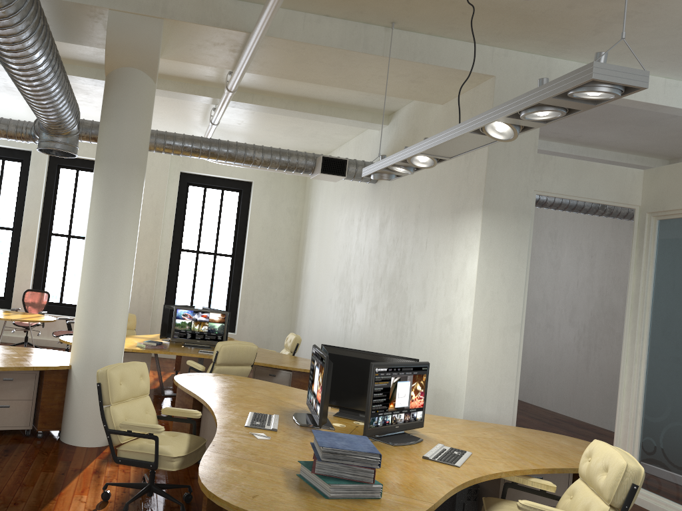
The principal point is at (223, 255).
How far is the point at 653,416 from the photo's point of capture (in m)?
5.88

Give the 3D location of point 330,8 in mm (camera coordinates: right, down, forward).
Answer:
(1025, -2365, 5660)

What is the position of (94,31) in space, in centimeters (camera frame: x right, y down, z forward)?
(-133, -232, 610)

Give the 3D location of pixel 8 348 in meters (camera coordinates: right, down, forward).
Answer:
(-2.30, 1.01, 6.36)

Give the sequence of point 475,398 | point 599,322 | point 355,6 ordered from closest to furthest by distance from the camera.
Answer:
point 355,6 → point 475,398 → point 599,322

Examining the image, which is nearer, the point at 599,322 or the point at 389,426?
the point at 389,426

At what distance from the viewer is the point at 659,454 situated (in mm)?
5769

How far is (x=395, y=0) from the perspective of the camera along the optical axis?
5.35 m

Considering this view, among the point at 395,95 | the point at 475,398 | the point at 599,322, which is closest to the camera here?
the point at 475,398

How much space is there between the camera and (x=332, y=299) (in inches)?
403

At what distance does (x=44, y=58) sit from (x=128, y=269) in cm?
208

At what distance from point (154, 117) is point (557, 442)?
782 cm

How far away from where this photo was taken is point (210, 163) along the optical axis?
1261 centimetres

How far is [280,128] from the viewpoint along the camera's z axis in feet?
33.2

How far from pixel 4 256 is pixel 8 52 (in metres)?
14.0

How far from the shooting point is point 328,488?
2.88 m

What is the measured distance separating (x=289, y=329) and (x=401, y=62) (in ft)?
25.1

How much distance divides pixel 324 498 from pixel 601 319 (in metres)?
9.64

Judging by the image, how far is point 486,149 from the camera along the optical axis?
6048 millimetres

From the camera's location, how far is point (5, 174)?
17.7m

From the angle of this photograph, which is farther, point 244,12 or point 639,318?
point 639,318

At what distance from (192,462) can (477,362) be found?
325 cm

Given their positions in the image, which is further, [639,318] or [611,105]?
[611,105]
